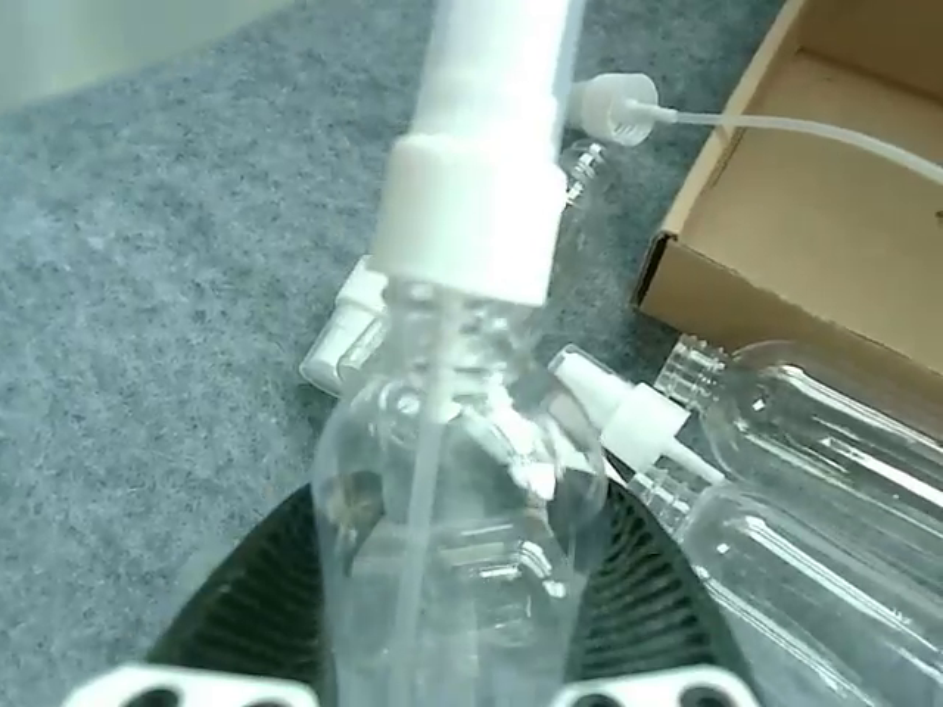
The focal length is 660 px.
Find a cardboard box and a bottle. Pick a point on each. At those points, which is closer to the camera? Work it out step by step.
Cardboard box: at (797, 236), depth ≈ 23.2 cm
Bottle: at (787, 416), depth ≈ 18.0 cm
Depths: 18.0 < 23.2
Closer: bottle
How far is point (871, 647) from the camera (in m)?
0.174
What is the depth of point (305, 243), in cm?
23.0
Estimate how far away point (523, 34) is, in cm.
7.1
